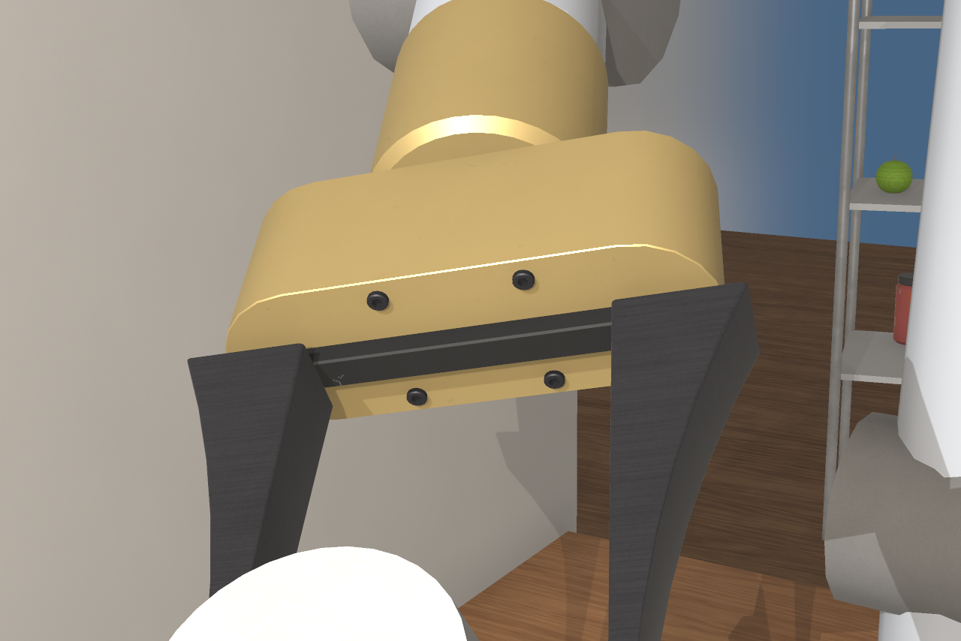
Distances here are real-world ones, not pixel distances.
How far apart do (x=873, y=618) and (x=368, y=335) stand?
1.839ft

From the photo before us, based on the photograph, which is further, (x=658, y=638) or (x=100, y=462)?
(x=100, y=462)

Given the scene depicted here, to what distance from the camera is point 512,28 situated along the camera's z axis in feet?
1.19

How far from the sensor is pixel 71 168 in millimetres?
529

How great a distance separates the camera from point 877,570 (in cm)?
51.3

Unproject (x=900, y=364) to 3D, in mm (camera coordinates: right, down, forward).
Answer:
(750, 78, 2466)

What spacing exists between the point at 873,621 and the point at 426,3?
0.53m

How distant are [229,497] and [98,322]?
11.10 inches

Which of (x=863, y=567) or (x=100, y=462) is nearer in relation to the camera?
(x=863, y=567)

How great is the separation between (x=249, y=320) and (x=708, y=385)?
0.358 feet

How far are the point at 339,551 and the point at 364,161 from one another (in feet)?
1.60

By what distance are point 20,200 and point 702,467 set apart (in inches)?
12.69

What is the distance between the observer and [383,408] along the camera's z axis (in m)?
0.34

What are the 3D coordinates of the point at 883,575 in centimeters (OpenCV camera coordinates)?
(14.9, 9.4, 51.2)

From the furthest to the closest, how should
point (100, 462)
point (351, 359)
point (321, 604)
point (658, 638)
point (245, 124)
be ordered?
point (245, 124)
point (100, 462)
point (351, 359)
point (658, 638)
point (321, 604)

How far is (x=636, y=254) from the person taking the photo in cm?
29.9

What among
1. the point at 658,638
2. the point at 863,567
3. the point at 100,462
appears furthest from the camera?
the point at 100,462

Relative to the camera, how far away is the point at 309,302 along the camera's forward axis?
31.6 centimetres

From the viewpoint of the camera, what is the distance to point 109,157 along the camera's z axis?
0.54m

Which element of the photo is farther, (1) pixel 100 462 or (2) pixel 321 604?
(1) pixel 100 462

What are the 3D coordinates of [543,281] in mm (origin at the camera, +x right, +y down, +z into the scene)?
(14, -9, 306)

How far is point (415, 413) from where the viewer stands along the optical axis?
0.75 m

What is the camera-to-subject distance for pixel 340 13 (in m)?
0.66
